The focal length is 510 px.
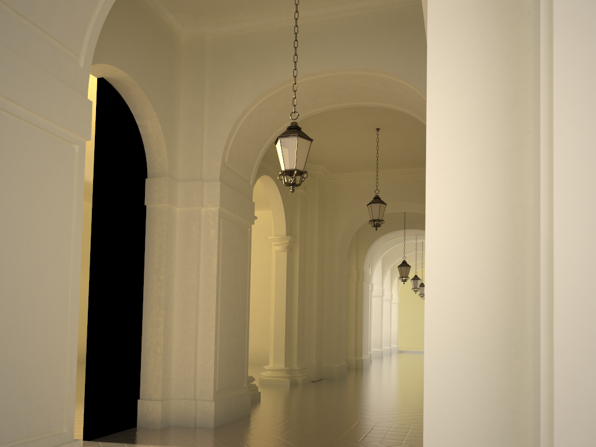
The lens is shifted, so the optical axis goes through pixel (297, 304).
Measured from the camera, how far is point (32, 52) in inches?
186

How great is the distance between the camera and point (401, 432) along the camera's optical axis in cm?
808

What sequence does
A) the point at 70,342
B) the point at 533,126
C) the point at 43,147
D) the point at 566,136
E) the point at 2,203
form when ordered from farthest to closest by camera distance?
the point at 70,342
the point at 43,147
the point at 2,203
the point at 533,126
the point at 566,136

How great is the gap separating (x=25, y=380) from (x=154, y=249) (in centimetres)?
388

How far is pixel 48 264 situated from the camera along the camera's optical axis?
16.1ft

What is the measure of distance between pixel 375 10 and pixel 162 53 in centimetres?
335

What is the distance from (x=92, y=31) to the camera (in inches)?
210

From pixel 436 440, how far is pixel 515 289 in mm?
933

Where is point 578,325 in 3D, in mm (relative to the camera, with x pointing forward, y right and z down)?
(2292, 1260, 94)

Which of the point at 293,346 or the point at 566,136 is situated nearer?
the point at 566,136

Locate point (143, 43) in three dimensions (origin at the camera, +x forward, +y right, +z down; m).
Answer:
(7.54, -2.28, -3.87)

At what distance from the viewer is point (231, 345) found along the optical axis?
887 centimetres

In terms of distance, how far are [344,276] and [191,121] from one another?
9.78 metres

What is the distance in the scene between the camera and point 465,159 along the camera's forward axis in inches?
113

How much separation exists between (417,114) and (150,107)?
14.3 ft

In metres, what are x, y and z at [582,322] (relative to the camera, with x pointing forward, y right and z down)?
(2.29, 1.28, 0.08)

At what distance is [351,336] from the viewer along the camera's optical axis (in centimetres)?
2066

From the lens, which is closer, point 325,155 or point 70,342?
point 70,342

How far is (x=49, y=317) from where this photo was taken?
4.93m

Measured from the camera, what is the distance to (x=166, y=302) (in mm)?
8161

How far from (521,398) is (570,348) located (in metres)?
0.52

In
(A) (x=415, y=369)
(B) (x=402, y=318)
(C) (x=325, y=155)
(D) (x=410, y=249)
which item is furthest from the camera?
(B) (x=402, y=318)

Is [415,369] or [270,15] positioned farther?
[415,369]
